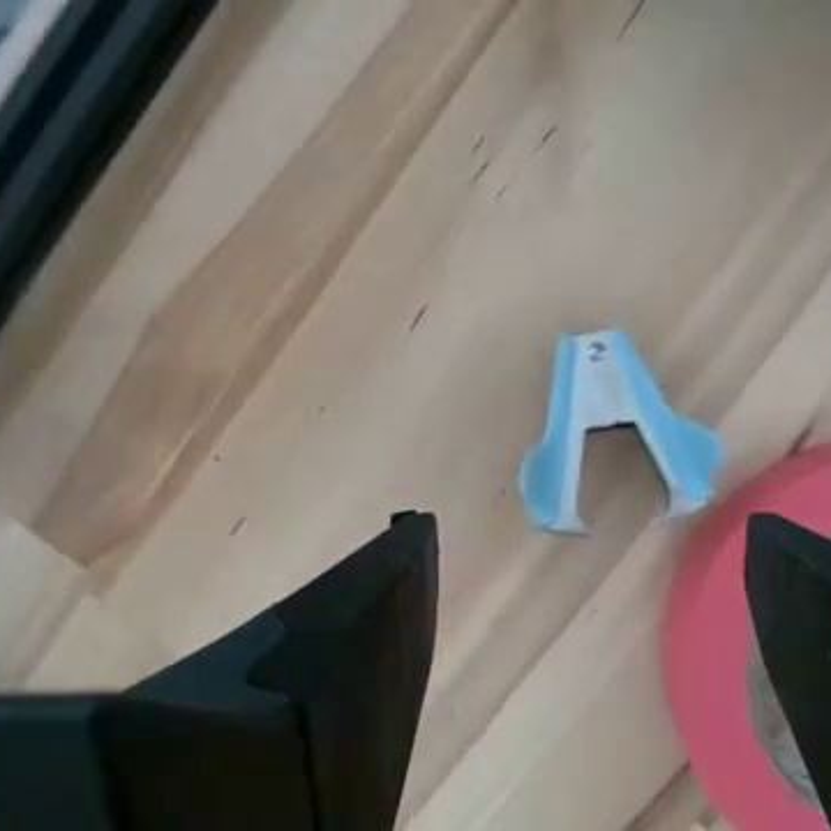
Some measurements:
Counting only the direction the gripper points, the light blue stapler remover @ (599, 386) is ahead of the jaw tips by 9 cm.
